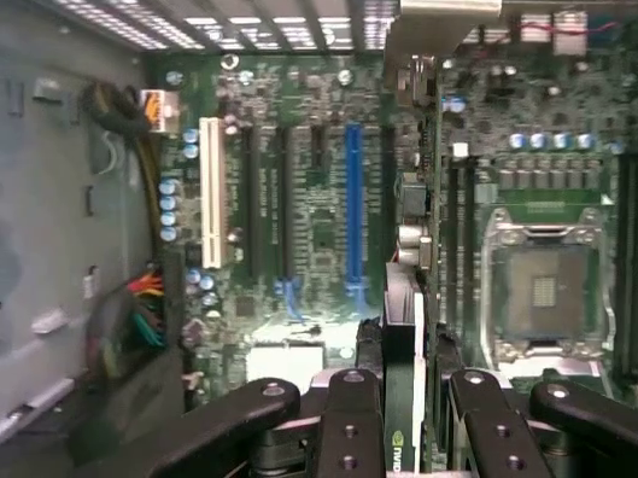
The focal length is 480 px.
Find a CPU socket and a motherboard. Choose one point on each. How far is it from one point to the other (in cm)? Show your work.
CPU socket: pixel (548, 285), depth ≈ 28.9 cm
Motherboard: pixel (311, 226), depth ≈ 28.5 cm
Offset across the image ≈ 14.8 cm
Depth offset = 28.9 - 28.5 = 0.4 cm
Distance = √(offset across the image² + depth offset²) = √(14.8² + 0.4²) = 14.8 cm
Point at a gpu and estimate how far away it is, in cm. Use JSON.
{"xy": [403, 322], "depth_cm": 13.0}
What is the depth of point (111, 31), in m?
0.225
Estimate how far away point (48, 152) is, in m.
0.197
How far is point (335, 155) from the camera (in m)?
0.283
